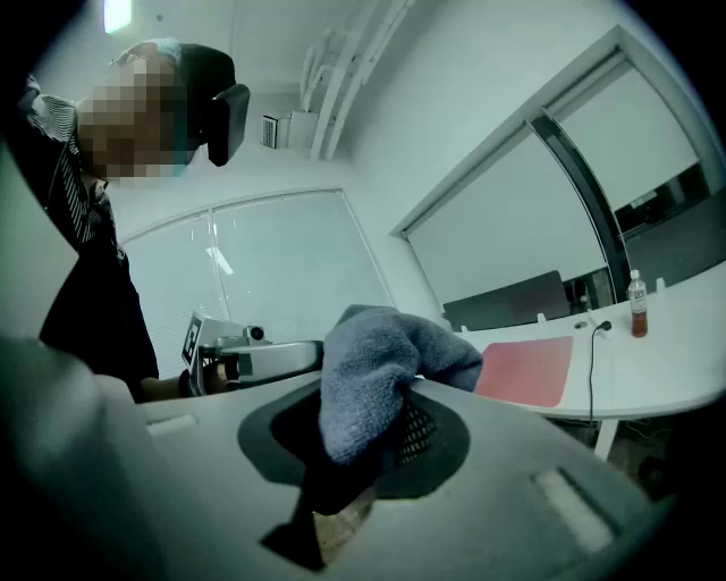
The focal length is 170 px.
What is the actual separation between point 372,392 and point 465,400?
40 mm

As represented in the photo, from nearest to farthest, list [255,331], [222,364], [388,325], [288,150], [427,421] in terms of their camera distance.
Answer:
[427,421] < [388,325] < [222,364] < [255,331] < [288,150]

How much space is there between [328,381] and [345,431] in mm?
24

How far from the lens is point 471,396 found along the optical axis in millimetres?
60

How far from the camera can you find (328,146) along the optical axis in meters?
1.470

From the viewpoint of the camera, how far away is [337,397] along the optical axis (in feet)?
0.230

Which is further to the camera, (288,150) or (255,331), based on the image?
(288,150)

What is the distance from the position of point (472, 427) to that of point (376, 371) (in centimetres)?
4.6

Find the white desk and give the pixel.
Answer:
[664, 381]

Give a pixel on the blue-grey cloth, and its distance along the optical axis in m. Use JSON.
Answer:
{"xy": [380, 352], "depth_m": 0.080}

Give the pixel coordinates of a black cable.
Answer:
(591, 361)

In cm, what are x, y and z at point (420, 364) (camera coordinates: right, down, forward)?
(3.4, 4.4, 9.1)

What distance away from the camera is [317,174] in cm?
150.0

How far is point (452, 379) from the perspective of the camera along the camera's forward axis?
9.5 centimetres

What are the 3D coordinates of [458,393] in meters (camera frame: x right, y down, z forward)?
(0.043, 0.046, 0.063)

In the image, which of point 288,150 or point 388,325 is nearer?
point 388,325

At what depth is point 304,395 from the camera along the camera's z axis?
2.68 inches

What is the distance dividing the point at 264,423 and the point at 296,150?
2207mm

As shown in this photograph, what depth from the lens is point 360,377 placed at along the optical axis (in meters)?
0.073

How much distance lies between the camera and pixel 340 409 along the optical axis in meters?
0.068
